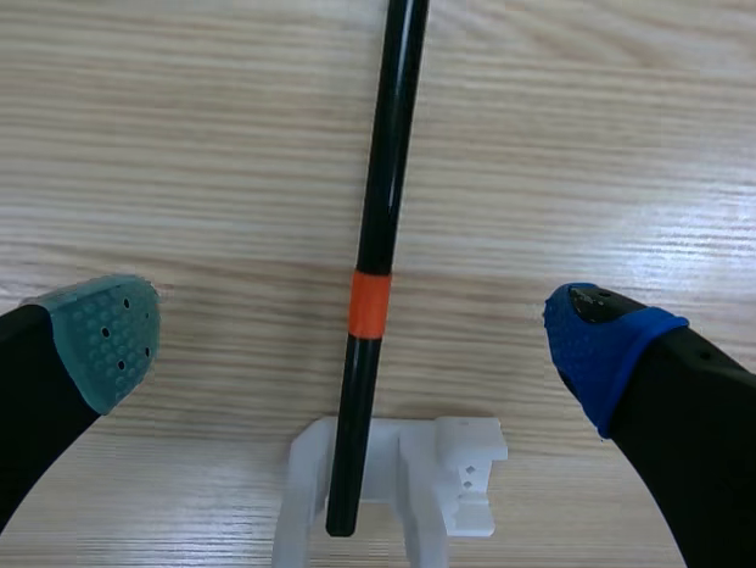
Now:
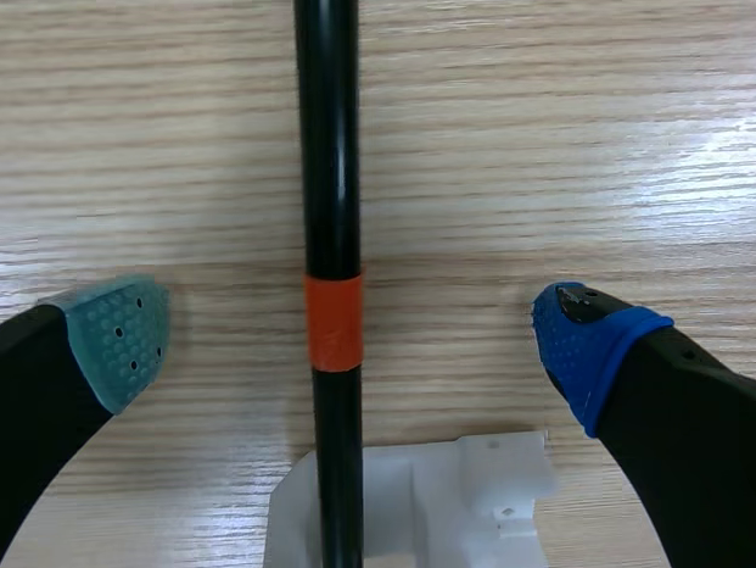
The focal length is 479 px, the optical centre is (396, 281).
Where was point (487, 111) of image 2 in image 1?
[482, 180]
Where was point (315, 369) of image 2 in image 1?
[350, 343]
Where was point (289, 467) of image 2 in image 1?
[302, 428]
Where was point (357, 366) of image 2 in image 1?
[379, 340]
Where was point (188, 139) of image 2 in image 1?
[279, 173]
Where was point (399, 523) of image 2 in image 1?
[387, 475]
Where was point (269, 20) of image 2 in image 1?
[349, 106]
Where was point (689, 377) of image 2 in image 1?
on the gripper
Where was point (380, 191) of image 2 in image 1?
[404, 225]
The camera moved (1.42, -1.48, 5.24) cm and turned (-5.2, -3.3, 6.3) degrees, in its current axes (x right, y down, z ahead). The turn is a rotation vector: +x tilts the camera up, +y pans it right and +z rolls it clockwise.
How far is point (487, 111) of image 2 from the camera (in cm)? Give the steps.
Match in image 1: (482, 180)
Lens distortion: small
With the camera's turn undone = (482, 180) rotated by (5.2, 3.3, -6.3) degrees = (499, 121)
Parallax in x = 499 - 487 = 12 px
Pixels from centre = 499 - 396 = 103 px
Depth = (focal length * move right - pixels from centre * move ahead) / parallax = (479 * 1.42 - 103 * 5.24) / 12 = (680.18 - 539.72) / 12 = 140.46 / 12 = 11.7 cm
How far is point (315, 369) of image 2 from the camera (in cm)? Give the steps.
Match in image 1: (350, 343)
Lens distortion: small
With the camera's turn undone = (350, 343) rotated by (5.2, 3.3, -6.3) degrees = (383, 302)
Parallax in x = 383 - 315 = 68 px
Pixels from centre = 383 - 396 = -13 px
Depth = (focal length * move right - pixels from centre * move ahead) / parallax = (479 * 1.42 - (-13) * 5.24) / 68 = (680.18 - (-68.12)) / 68 = 748.3 / 68 = 11.0 cm
